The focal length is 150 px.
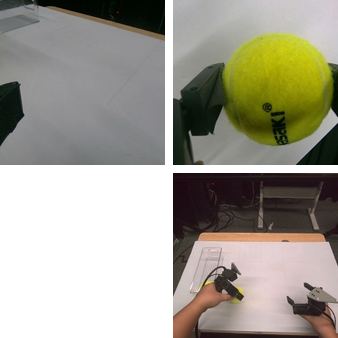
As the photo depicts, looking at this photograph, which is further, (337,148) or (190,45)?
(337,148)

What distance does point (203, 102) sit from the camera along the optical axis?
65 millimetres

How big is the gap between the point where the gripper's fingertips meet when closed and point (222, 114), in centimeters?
8.3

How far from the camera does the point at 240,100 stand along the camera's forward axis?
0.215 feet

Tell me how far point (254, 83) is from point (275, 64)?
0.038ft

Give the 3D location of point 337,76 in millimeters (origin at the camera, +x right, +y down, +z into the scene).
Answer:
(43, -3, 74)

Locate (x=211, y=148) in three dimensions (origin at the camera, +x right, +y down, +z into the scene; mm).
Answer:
(-47, 71, 165)

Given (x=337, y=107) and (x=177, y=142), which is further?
(x=337, y=107)

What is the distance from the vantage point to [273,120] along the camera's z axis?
0.207 feet

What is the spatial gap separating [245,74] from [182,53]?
0.348 ft

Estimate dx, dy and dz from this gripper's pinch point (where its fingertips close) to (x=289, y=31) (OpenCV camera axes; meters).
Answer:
(0.023, -0.052, 0.055)

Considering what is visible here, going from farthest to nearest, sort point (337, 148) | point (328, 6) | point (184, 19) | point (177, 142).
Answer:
point (337, 148) > point (328, 6) > point (184, 19) > point (177, 142)

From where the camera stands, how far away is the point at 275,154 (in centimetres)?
18.2

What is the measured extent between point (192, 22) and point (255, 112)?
0.391 ft

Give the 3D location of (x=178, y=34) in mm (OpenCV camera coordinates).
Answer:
(-70, -44, 142)

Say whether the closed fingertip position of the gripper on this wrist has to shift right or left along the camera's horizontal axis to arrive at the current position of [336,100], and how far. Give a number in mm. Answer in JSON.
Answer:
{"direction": "right", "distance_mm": 29}

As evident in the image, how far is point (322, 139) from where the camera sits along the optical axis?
239 millimetres

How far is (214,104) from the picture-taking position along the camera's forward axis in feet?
0.238

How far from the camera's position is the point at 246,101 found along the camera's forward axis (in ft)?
0.210

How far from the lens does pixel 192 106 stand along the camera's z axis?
0.210 feet

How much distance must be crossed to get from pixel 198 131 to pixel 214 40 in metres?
0.101

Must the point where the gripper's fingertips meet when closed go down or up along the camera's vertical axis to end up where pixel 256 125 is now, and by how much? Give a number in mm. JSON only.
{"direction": "down", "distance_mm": 23}

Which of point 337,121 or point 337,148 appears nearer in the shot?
point 337,121

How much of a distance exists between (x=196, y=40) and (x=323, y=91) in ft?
0.414

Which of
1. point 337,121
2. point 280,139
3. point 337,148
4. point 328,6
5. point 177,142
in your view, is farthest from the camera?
point 337,148

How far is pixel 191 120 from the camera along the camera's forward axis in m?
0.067

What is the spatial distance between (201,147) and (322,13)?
7.91 inches
